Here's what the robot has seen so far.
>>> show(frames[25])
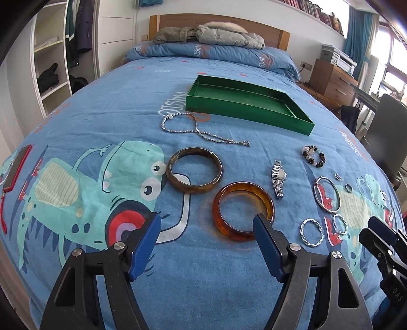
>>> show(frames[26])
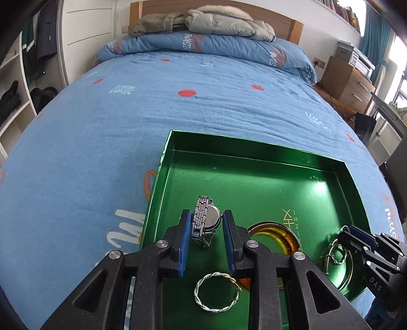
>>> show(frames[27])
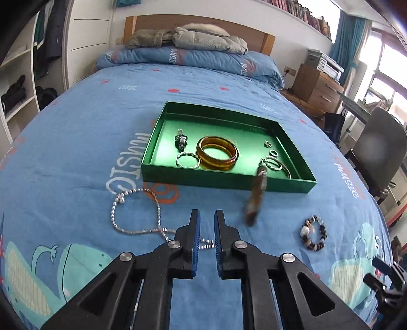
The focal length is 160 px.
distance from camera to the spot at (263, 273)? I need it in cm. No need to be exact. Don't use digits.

five centimetres

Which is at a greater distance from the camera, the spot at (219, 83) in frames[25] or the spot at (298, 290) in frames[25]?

the spot at (219, 83) in frames[25]

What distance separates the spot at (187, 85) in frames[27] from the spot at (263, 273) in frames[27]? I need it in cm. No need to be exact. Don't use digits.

sixty-six centimetres

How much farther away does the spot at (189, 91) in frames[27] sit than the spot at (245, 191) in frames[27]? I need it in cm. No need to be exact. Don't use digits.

twenty-eight centimetres

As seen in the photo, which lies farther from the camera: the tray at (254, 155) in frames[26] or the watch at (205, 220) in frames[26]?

the tray

